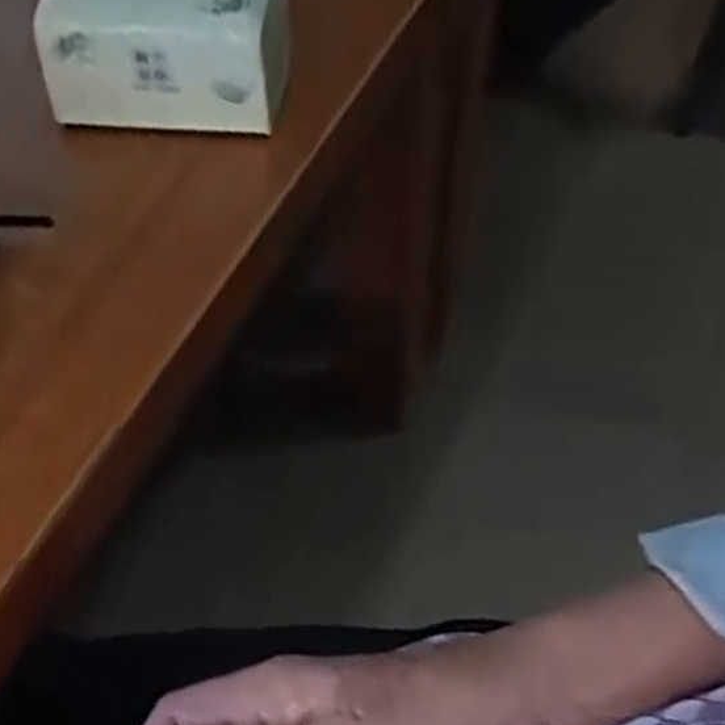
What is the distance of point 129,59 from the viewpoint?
23.21 inches

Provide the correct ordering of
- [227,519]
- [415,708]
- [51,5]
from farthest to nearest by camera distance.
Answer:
[227,519]
[51,5]
[415,708]

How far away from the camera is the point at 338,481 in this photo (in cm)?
146.9

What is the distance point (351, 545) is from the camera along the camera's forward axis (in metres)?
1.51

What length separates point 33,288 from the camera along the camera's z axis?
0.54 meters

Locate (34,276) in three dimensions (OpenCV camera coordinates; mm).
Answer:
(-178, -46, 547)

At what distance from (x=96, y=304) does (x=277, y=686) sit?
270 millimetres

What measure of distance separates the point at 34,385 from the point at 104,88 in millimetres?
201

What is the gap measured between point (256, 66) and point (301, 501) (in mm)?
965

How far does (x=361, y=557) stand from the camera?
1.52 m

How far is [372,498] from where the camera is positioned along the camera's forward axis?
1.47 metres

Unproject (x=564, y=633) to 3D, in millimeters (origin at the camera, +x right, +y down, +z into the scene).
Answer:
(69, 94, 346)

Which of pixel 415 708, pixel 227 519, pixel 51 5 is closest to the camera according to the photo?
pixel 415 708

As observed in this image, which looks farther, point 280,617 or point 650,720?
point 280,617

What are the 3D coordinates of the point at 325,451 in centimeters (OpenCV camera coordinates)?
(-5.3, 12.6, 141.8)

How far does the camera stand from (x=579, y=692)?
0.34 meters

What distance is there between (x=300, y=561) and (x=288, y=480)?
0.495 ft

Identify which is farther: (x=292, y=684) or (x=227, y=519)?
(x=227, y=519)

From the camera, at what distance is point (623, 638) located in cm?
34.5

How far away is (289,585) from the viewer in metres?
1.56

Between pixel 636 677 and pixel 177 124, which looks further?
pixel 177 124

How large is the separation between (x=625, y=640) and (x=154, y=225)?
36.4 centimetres

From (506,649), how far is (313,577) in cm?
122.3
